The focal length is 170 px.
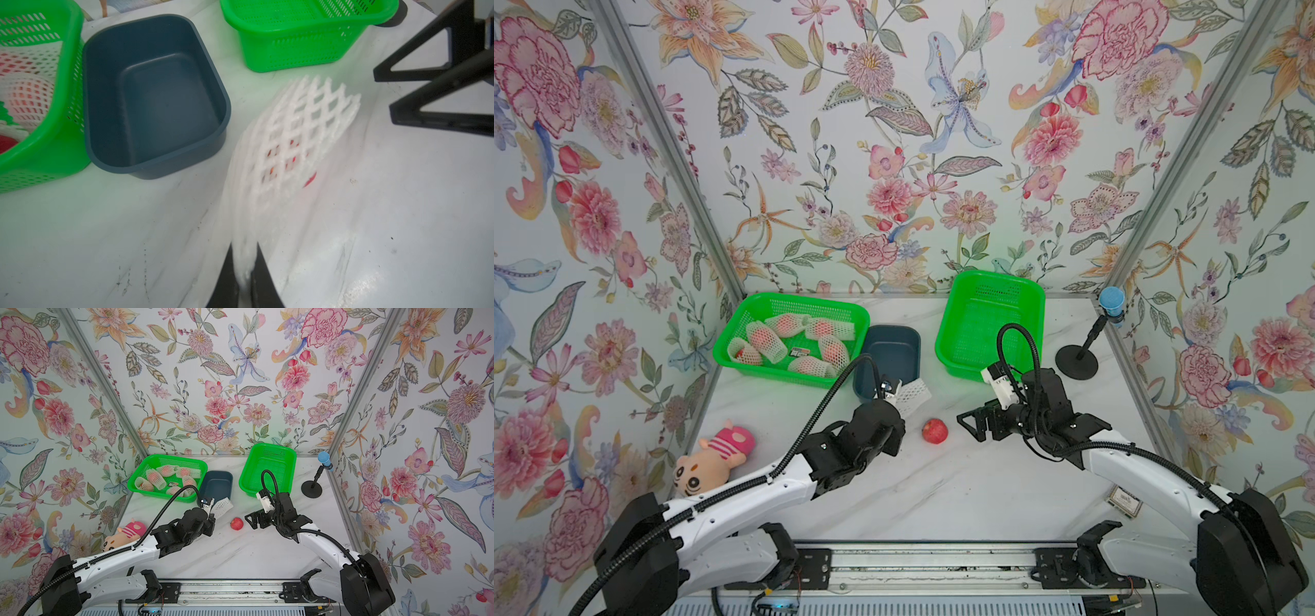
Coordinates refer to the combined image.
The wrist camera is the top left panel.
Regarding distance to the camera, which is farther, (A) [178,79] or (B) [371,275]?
(A) [178,79]

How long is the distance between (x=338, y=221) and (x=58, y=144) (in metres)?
0.328

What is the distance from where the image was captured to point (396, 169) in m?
0.247

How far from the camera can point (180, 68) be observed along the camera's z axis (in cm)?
31.3

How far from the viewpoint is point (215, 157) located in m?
0.248

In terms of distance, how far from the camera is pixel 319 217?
21.8 cm

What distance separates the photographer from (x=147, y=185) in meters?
0.230

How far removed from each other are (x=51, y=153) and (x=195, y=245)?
17.8 centimetres

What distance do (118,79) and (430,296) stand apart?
507 millimetres

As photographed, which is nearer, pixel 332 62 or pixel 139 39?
pixel 139 39

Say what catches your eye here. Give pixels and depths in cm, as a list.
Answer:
- tub (171, 106): 28.0 cm

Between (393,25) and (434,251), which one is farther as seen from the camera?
(393,25)

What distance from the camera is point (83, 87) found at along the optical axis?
218mm

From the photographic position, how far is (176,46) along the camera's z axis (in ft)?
1.029

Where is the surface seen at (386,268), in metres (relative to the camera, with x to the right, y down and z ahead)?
(0.163, 0.127, 0.198)

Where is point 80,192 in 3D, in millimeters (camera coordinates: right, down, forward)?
(-214, 52, 224)

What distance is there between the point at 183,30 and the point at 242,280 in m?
0.337

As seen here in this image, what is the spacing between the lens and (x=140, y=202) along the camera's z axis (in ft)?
0.724
